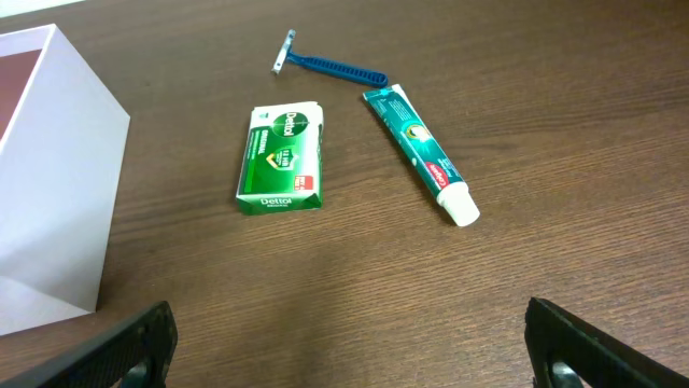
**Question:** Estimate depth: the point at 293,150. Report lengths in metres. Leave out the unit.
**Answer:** 0.251

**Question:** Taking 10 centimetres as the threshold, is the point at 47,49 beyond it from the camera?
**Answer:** Yes.

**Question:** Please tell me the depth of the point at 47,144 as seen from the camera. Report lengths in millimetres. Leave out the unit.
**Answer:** 216

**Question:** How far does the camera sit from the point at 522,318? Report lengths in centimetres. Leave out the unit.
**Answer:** 19.9

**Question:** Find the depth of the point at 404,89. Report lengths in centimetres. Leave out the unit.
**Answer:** 31.7

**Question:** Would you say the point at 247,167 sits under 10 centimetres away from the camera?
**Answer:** No.

